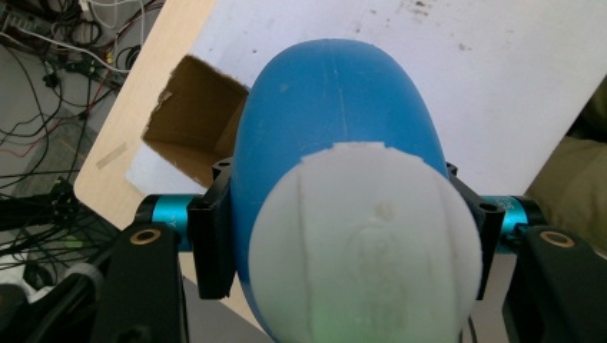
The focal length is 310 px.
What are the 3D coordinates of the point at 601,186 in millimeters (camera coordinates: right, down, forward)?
(458, 25, 470)

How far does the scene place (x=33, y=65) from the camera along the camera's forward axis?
1.34 metres

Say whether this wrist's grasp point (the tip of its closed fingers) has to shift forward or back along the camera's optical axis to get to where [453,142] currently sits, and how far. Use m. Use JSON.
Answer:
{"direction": "forward", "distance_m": 0.292}

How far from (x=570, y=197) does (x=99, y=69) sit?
1547 mm

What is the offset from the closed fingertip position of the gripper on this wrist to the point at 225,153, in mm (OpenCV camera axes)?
(-122, -31, 337)

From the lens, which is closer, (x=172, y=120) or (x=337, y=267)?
(x=337, y=267)

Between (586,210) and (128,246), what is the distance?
0.63m

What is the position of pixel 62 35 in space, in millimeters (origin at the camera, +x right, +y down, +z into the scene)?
(-1003, -568, 1286)

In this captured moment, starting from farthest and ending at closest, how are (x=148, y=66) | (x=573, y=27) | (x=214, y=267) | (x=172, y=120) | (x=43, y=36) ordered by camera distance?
(x=43, y=36), (x=148, y=66), (x=573, y=27), (x=172, y=120), (x=214, y=267)

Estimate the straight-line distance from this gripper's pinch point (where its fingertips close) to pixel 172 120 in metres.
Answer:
0.28

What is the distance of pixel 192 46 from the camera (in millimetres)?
468

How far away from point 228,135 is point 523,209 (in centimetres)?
40.5

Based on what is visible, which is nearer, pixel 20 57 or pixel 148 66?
pixel 148 66

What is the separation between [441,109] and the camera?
0.41m

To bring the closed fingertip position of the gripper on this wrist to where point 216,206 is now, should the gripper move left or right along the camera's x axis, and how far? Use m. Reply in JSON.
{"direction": "left", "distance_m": 0.034}

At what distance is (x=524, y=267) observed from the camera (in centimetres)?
6.9

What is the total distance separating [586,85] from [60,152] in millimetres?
1672

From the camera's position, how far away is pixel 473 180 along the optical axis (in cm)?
39.9

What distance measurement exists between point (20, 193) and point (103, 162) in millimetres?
1213

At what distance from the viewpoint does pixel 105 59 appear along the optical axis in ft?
4.12

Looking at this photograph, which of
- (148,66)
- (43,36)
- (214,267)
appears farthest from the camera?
(43,36)

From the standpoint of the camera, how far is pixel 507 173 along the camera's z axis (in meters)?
0.39

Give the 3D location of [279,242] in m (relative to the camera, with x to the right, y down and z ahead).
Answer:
(-0.004, 0.014, 0.061)

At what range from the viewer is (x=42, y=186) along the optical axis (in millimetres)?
1331

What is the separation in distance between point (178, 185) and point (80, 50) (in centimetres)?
118.1

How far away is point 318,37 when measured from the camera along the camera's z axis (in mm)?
433

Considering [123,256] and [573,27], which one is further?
[573,27]
